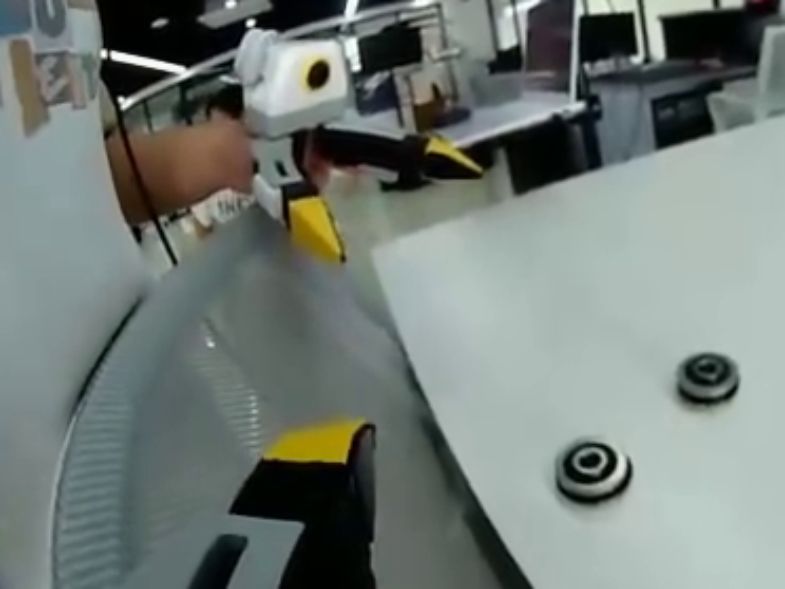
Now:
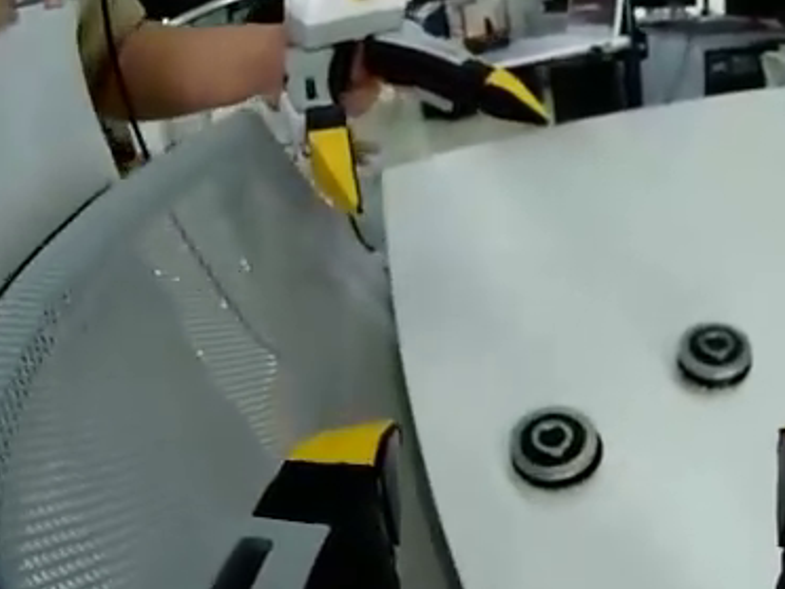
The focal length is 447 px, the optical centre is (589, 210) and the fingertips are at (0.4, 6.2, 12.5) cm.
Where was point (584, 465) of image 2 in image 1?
[619, 481]
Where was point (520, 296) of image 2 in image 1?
[529, 351]
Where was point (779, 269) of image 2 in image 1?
[752, 299]
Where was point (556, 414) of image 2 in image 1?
[590, 443]
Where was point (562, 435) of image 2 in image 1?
[598, 459]
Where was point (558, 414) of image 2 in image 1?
[592, 443]
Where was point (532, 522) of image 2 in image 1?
[583, 532]
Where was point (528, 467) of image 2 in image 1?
[573, 487]
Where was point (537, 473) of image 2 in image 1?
[580, 491]
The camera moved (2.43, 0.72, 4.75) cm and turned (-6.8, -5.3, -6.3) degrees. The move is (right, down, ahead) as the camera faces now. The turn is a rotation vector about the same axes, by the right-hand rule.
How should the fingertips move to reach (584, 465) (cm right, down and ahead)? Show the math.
Same point in image 1: (619, 481)
Lens distortion: significant, but it mostly cancels in the depth
With the camera's turn undone = (619, 481) rotated by (6.8, 5.3, 6.3) degrees = (632, 418)
Disparity in x = 632 - 584 = 48 px
Pixels from centre = 632 - 589 = 43 px
Depth = (focal length * move right - pixels from centre * move ahead) / disparity = (447 * 2.43 - 43 * 4.75) / 48 = (1086.21 - 204.25) / 48 = 881.96 / 48 = 18.4 cm
Right of the camera ≈ -0.2 cm
Down from the camera ≈ 11.8 cm
From the fingertips = (right, down, depth) - fingertips = (-0.2, 11.8, 18.4) - (0.4, 6.2, 12.5) = (-0.6, 5.6, 5.9) cm
Would the fingertips close on that exact spot? no
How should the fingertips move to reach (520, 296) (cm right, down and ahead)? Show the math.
Same point in image 1: (529, 351)
Lens distortion: small
With the camera's turn undone = (529, 351) rotated by (6.8, 5.3, 6.3) degrees = (560, 289)
Disparity in x = 560 - 520 = 40 px
Pixels from centre = 560 - 589 = -29 px
Depth = (focal length * move right - pixels from centre * move ahead) / disparity = (447 * 2.43 - (-29) * 4.75) / 40 = (1086.21 - (-137.75)) / 40 = 1223.96 / 40 = 30.6 cm
Right of the camera ≈ -4.9 cm
Down from the camera ≈ 6.1 cm
From the fingertips = (right, down, depth) - fingertips = (-4.9, 6.1, 30.6) - (0.4, 6.2, 12.5) = (-5.3, -0.1, 18.1) cm
Would the fingertips close on that exact spot? no
